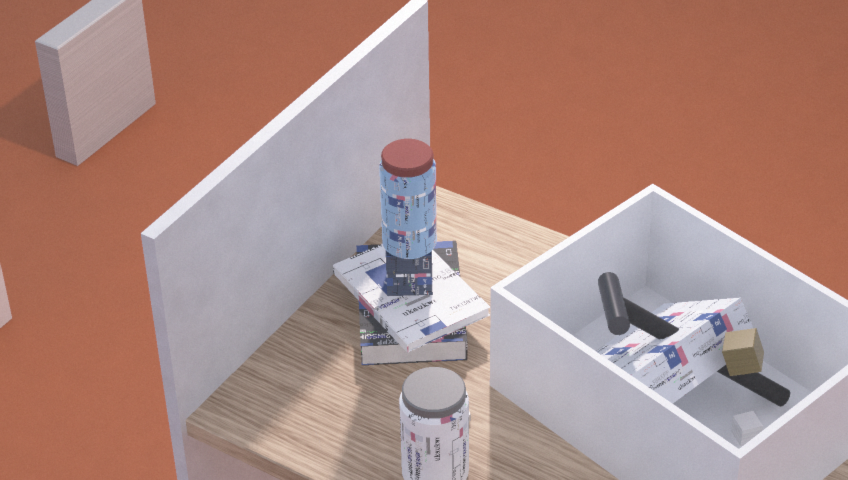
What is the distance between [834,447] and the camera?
7.397ft

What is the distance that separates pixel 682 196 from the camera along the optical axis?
4013mm

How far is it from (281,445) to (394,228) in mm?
313

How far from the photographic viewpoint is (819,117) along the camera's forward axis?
4225 mm

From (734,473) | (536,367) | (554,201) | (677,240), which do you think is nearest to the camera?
(734,473)

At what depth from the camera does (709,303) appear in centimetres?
236.1

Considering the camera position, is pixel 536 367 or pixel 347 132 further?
pixel 347 132

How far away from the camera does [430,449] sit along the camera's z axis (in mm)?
2209

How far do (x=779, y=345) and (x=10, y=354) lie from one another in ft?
5.92

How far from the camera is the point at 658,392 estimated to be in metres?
2.24

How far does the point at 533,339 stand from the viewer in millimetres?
2283

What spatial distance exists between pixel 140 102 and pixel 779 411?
2247mm

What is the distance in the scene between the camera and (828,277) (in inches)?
149.72

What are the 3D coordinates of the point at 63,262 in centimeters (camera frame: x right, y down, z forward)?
(-75.4, 4.7, 387.8)

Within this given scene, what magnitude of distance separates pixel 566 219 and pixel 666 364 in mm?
1717

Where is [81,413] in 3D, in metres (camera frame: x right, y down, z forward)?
(-0.654, 0.331, 3.537)

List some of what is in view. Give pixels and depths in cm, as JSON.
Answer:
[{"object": "jar", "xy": [434, 425], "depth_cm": 218.3}, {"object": "hammer", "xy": [664, 329], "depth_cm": 230.1}]

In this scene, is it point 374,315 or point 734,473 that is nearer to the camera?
point 734,473
